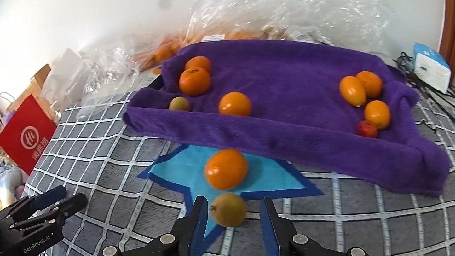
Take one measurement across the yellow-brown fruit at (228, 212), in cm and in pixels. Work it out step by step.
True size ≈ 2.5 cm
Edge pixels: (228, 192), (228, 227)
Size in the image = 227 - 192 = 35 px
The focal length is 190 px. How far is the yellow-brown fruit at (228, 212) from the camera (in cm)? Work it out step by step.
Distance from the camera = focal length * true size / size in the image = 190 * 2.5 / 35 = 13.6 cm
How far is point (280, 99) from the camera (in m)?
0.221
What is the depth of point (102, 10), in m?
0.366
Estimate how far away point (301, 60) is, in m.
0.271
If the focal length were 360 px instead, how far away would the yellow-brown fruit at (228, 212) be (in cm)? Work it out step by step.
Distance from the camera = focal length * true size / size in the image = 360 * 2.5 / 35 = 25.7 cm
